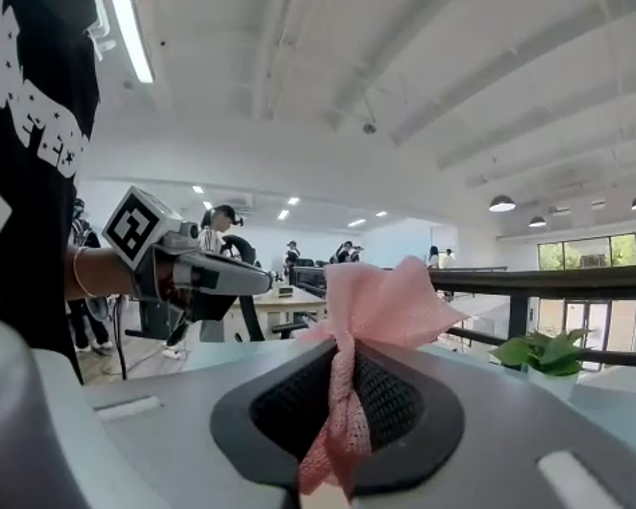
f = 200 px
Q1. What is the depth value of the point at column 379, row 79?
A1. 2310mm.

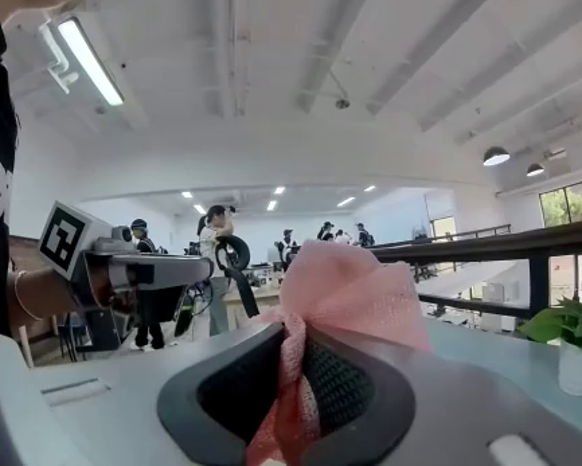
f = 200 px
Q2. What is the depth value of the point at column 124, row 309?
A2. 179mm.

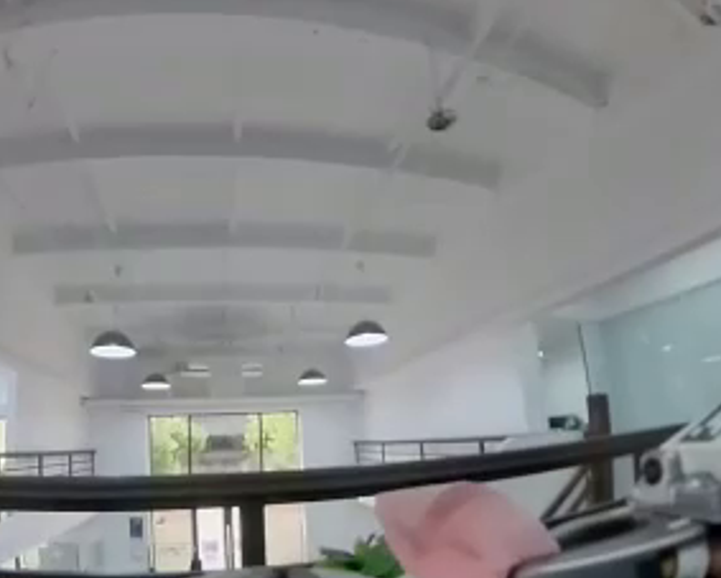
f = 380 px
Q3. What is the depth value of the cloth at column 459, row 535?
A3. 192mm.

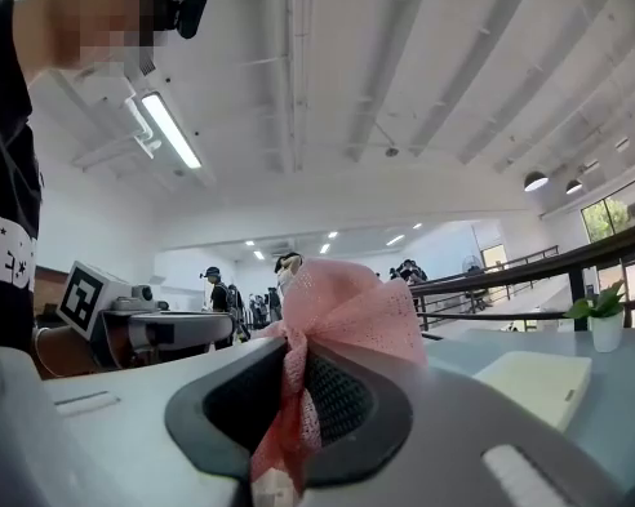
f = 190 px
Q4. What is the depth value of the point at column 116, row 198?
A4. 2065mm.

